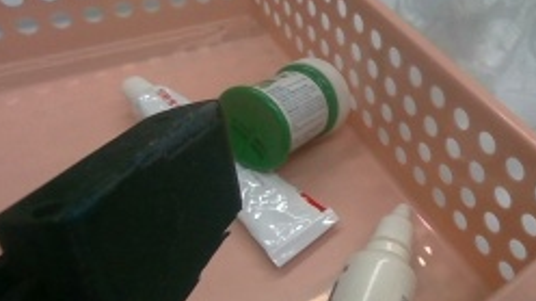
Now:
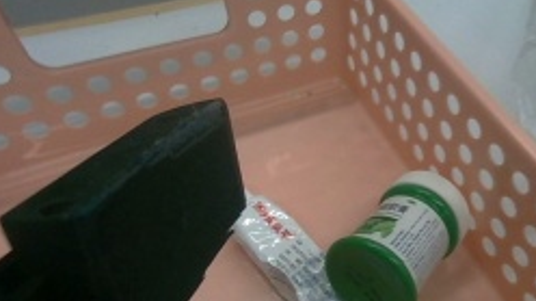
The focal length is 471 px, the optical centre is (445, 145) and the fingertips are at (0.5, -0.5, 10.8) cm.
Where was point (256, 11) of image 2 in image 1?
out of view
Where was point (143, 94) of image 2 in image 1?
[56, 13]
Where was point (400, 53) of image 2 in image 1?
out of view
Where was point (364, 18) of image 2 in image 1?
out of view
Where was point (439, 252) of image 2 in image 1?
[317, 112]
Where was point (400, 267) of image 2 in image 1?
[276, 111]
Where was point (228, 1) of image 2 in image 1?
out of view
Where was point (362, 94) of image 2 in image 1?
[268, 24]
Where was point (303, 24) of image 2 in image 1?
out of view
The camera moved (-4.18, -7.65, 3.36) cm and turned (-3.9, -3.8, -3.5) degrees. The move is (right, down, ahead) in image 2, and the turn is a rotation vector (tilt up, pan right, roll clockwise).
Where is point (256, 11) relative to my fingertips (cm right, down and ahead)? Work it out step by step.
Match in image 1: out of view, so can't triangulate
Estimated depth ≈ 23.2 cm
Right of the camera = (x − centre x) × depth / focal length = (256 − 445) × 23.2 / 471 = -9.3 cm
Down from the camera = (y − centre y) × depth / focal length = (11 − 145) × 23.2 / 471 = -6.6 cm
Offset = (right, down, depth) − fingertips = (-9.3, -6.6, 23.2) − (0.5, -0.5, 10.8) = (-9.8, -6.1, 12.4) cm
Between the fingers? no
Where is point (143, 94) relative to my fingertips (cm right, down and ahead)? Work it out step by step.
Match in image 1: (56, 13)
Lens distortion: small
Without the rotation = (56, 13) rotated by (3.9, 3.8, 3.5) degrees = (107, -37)
Shift in y = -37 − 94 = -131 px
Pixels from centre = -37 − 145 = -182 px
Depth = (focal length × move down − pixels from centre × move ahead) / shift = (471 × (-7.65) − (-182) × 3.36) / (-131) = (-3603.15 − (-611.52)) / (-131) = -2991.63 / (-131) = 22.8 cm
Right of the camera ≈ -14.8 cm
Down from the camera ≈ -2.5 cm
Offset = (right, down, depth) − fingertips = (-14.8, -2.5, 22.8) − (0.5, -0.5, 10.8) = (-15.3, -2.0, 12.0) cm
Between the fingers? no
